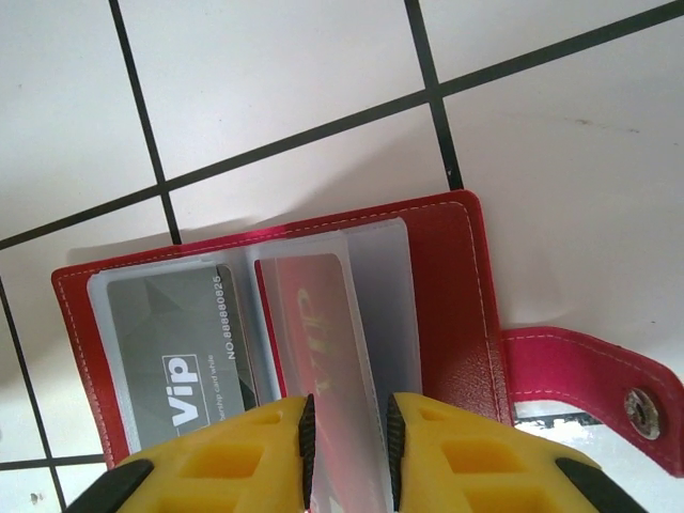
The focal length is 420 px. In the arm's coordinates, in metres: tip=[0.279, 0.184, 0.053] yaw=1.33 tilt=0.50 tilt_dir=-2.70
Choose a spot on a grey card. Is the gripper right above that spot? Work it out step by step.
Grey card: at (176, 332)
Spot straight below the gripper: (382, 373)
Gap right in the image ≈ -0.072 m
Gap up in the image ≈ 0.006 m
Image right, in the arm's axes = (cos(yaw), sin(yaw)) = (cos(1.33), sin(1.33)) = (0.238, 0.971)
Image up, in the arm's axes = (-sin(yaw), cos(yaw)) = (-0.971, 0.238)
Move = gap right * image right + gap up * image up = -0.072 * (0.238, 0.971) + 0.006 * (-0.971, 0.238) = (-0.023, -0.068) m
New position = tip + move = (0.279, 0.184) + (-0.023, -0.068) = (0.256, 0.116) m
Length of the move = sqrt((-0.023)^2 + (-0.068)^2) = 0.072 m
Lined up (within 0.02 m)? 0.072 >= 0.02, so no
